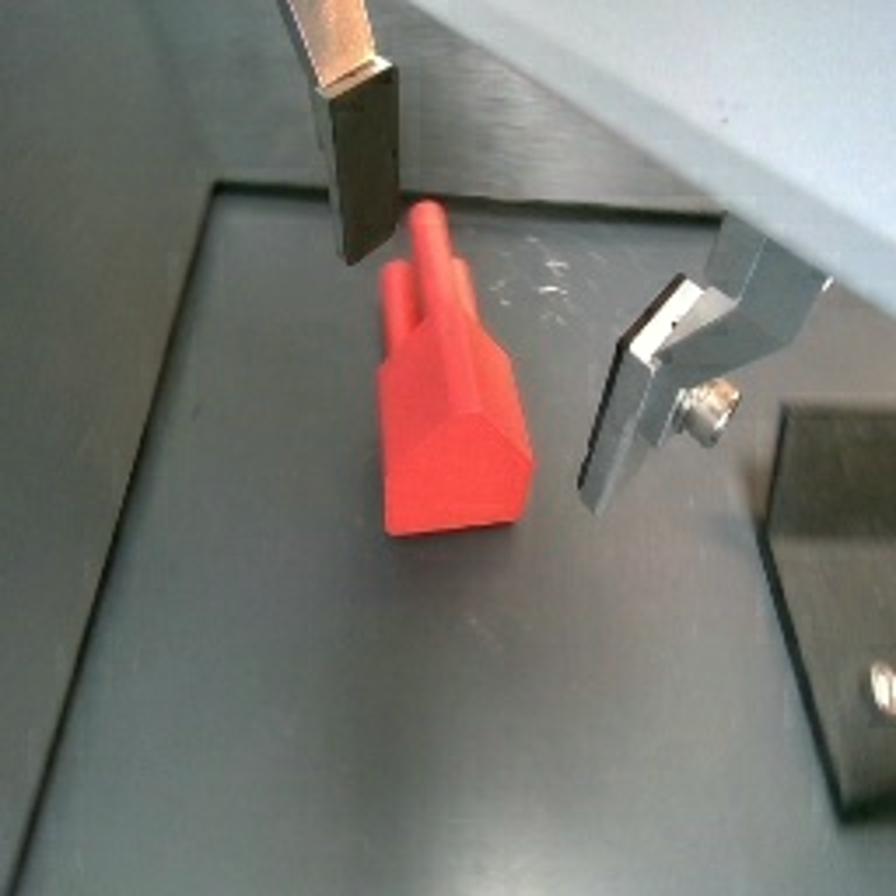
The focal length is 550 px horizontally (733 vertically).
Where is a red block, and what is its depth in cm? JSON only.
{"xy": [456, 439], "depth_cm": 18.0}
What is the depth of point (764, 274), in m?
0.08
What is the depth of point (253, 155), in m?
0.28
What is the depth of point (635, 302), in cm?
27.6
